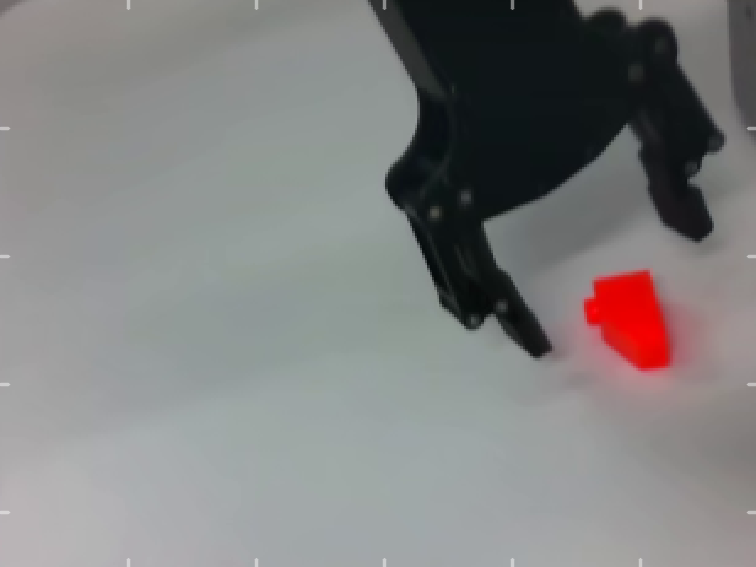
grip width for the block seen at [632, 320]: 23 mm.
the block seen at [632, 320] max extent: 33 mm.
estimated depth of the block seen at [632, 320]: 310 mm.
